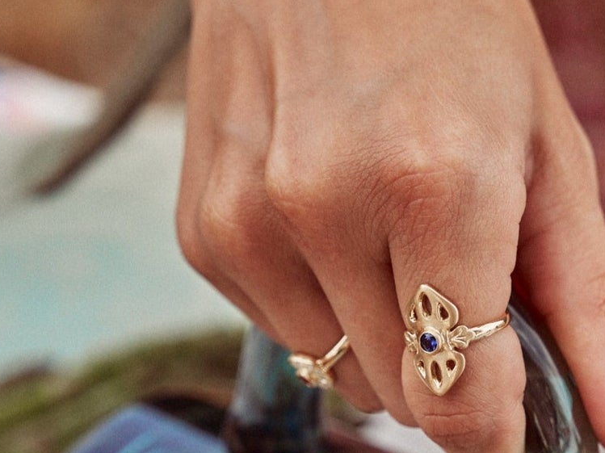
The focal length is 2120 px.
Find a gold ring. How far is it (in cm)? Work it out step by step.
Position in the image: (441, 338)
Opposite edges: (435, 288), (447, 392)
Span in the image = √((447 - 435)² + (392 - 288)²) = 105 px
Physical span ≈ 2.1 cm
Distance from the camera = focal length × physical span / span in the image = 2120 × 2.1 / 105 = 42.4 cm
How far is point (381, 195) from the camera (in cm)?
43.4
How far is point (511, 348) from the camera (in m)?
0.43
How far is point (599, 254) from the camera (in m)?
0.45
